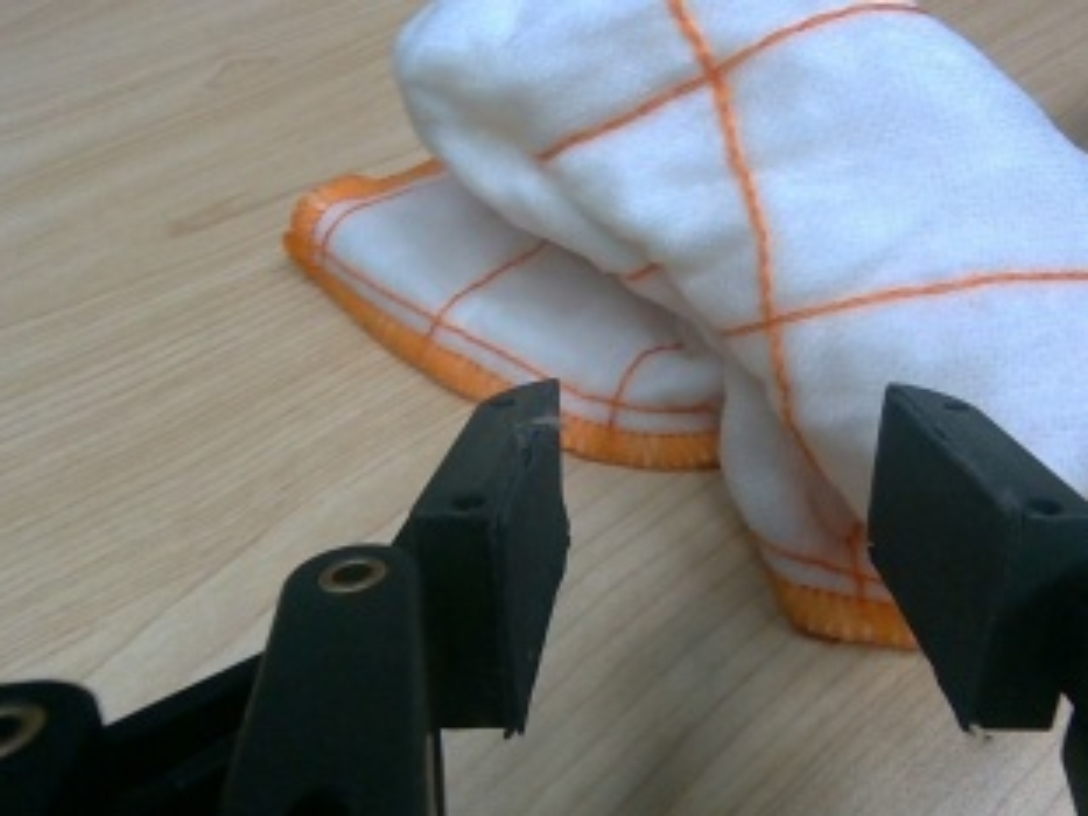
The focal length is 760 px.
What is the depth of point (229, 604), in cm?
13.4
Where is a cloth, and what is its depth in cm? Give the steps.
Position in the image: (757, 215)
Opposite edges: (718, 460), (988, 64)
Apparent size = √((988 - 718)² + (460 - 64)²) = 479 px
Physical size ≈ 7.8 cm
Depth = focal length · physical size / apparent size = 760 · 7.8 / 479 = 12.4 cm
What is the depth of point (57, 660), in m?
0.13
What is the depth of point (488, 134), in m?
0.14
